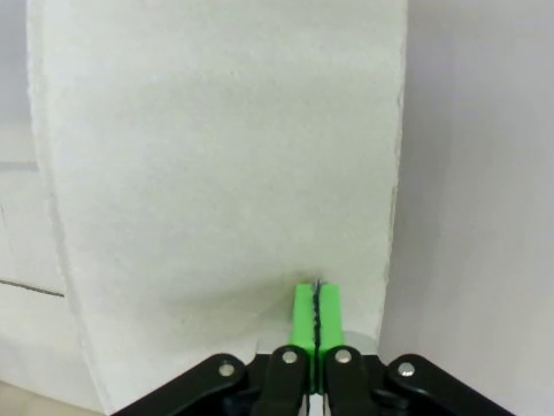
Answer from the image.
Relative to the camera, pixel (553,226) sits at a depth of 7.5 inches.
Taking pixel (307,195) as the reference, pixel (489,320) is farther away by 2.9 inches.
Pixel (307,195) and pixel (553,226) sit about 5.8 inches from each other.
